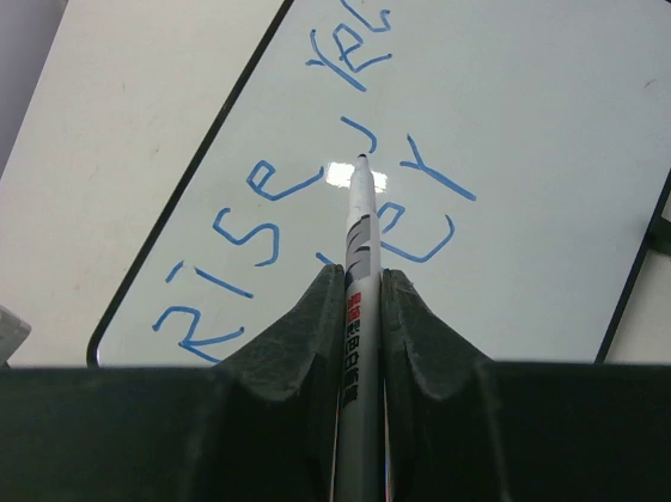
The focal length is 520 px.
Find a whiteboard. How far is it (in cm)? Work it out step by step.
Position in the image: (470, 54)
Edges: (229, 99), (622, 307)
Span in the image = sqrt((622 - 229)**2 + (307 - 99)**2) = 445 px
True span ~ 29.6 cm
Distance from the camera = focal length * true span / span in the image = 520 * 29.6 / 445 = 34.6 cm
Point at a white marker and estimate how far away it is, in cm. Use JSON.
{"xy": [360, 423], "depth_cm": 9.8}
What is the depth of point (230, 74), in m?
0.613
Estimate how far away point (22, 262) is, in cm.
65.1
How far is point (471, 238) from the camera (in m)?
0.342
